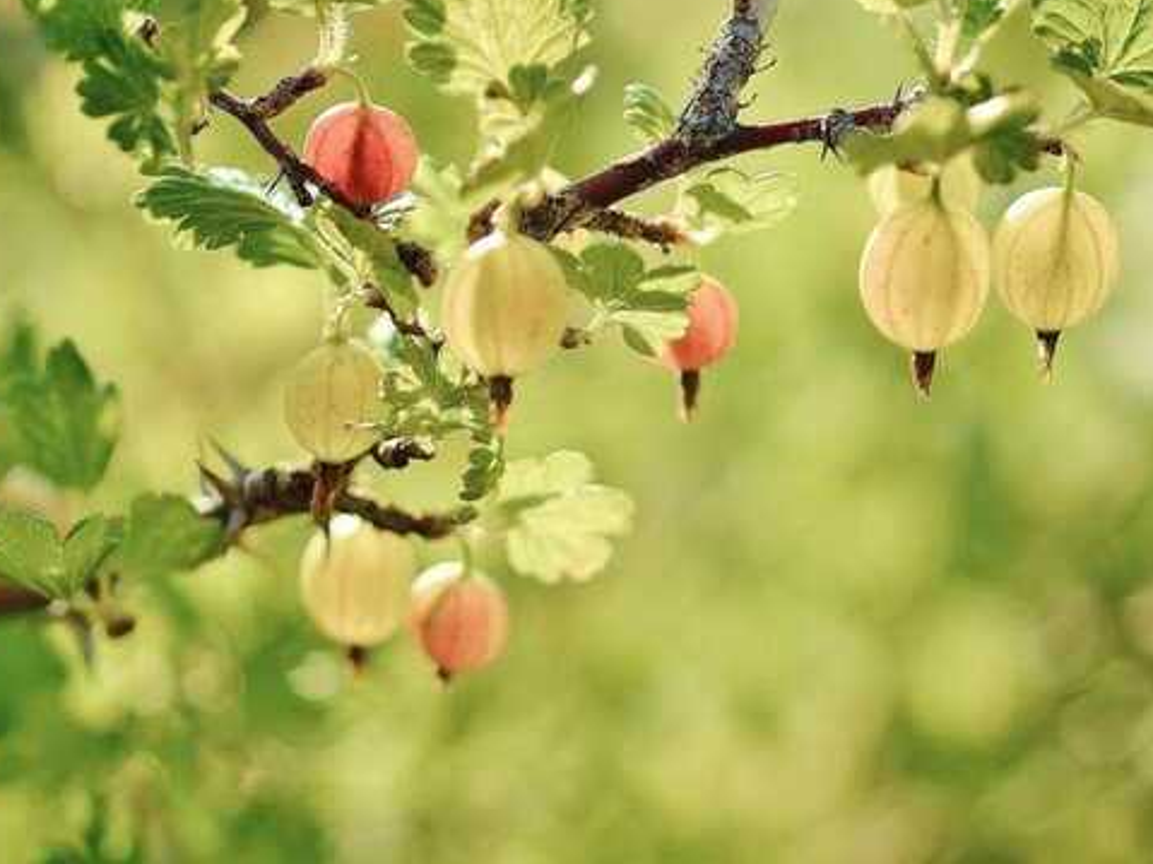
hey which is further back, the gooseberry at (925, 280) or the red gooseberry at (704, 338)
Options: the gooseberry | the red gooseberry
the red gooseberry
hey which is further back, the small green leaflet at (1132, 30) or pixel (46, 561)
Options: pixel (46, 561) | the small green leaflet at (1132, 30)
pixel (46, 561)
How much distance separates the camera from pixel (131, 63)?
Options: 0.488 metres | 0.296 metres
0.296 metres
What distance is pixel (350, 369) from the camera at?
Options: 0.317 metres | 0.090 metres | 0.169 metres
0.317 metres
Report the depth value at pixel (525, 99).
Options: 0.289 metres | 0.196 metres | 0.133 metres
0.289 metres
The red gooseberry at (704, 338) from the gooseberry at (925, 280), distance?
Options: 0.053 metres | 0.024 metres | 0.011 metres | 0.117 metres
0.053 metres
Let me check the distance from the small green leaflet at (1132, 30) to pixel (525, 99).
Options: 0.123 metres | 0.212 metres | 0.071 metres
0.071 metres
